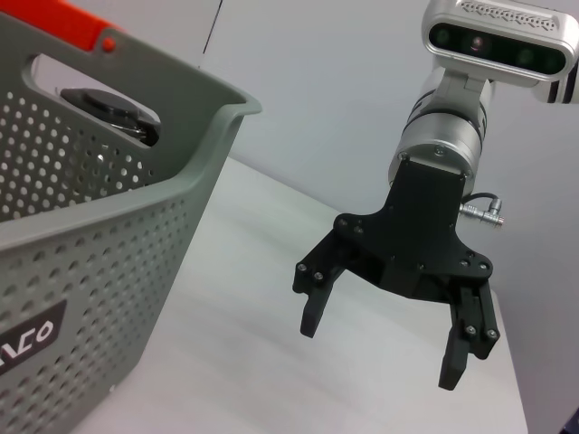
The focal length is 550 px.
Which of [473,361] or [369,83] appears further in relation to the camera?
[369,83]

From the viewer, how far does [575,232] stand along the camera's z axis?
2.595 feet

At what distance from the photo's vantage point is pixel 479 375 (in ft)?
1.843

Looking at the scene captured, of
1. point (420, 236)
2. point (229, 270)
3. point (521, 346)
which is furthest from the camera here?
point (521, 346)

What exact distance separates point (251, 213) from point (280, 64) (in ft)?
0.821

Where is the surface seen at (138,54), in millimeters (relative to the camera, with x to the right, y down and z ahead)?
(-92, -106, 353)

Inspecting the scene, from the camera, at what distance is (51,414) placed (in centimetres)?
25.4

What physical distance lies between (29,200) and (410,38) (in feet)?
1.852

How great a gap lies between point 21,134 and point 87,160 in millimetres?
54

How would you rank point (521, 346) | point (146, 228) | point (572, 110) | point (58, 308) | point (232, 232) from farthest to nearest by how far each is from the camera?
point (521, 346), point (572, 110), point (232, 232), point (146, 228), point (58, 308)

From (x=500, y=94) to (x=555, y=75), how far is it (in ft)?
1.517

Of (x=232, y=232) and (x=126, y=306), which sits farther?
(x=232, y=232)

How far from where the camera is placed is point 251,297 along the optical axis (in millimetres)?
510

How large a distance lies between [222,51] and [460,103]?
20.53 inches

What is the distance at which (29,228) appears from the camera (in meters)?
0.168

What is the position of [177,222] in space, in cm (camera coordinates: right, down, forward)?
(-5.5, 0.1, 28.5)

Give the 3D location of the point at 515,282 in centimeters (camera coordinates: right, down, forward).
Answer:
(34.6, 9.3, 83.2)

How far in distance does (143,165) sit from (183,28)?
20.60 inches

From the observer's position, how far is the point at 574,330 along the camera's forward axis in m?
0.836

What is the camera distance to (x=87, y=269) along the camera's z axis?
21.8 cm

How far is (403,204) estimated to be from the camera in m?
0.346

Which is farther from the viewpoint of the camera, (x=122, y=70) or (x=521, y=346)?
(x=521, y=346)

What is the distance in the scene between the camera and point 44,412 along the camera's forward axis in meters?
0.247
